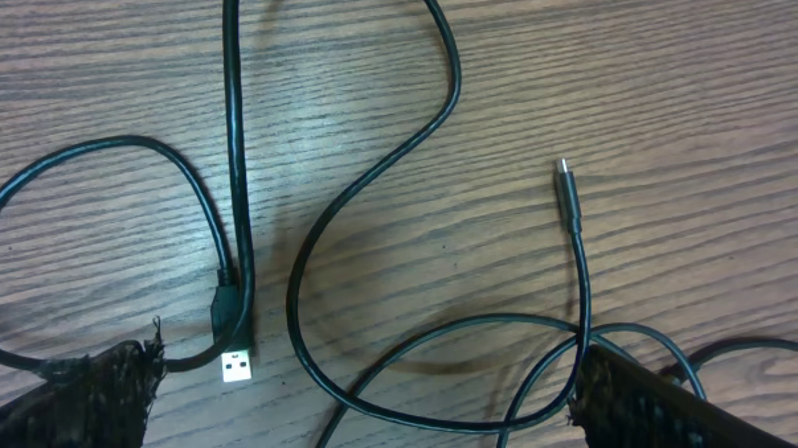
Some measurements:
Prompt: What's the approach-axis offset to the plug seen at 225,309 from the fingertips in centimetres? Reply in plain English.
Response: Moving straight along its axis, the tool tip reaches the level of the plug seen at 225,309 after 7.5cm.

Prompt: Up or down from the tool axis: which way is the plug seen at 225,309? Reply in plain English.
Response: For pointing at the plug seen at 225,309, the required vertical shift in the gripper frame is down.

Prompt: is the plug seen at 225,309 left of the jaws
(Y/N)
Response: Y.

